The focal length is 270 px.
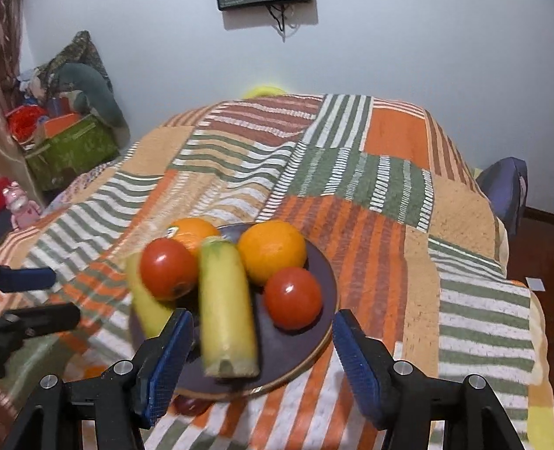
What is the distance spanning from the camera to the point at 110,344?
200mm

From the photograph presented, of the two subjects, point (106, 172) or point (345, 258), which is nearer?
point (345, 258)

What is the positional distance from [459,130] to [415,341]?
4.191 feet

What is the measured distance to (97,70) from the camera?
3.597 ft

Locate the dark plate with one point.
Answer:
(323,282)

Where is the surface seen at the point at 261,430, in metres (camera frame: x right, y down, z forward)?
(-0.008, 0.136, 0.143)

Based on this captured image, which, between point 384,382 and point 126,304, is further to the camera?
point 126,304

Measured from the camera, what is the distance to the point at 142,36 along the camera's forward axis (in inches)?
40.02

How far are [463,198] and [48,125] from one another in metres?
1.62

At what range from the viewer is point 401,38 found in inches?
33.67

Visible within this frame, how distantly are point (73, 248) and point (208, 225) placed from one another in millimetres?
243

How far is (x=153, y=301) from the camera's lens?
0.20 m

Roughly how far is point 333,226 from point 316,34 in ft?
3.40

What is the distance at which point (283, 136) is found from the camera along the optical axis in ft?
1.51

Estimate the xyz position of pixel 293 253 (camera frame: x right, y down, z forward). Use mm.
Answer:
(13, 24, 222)

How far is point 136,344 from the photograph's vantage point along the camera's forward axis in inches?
7.51

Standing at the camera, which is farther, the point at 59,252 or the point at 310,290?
the point at 59,252

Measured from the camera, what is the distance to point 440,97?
968 millimetres
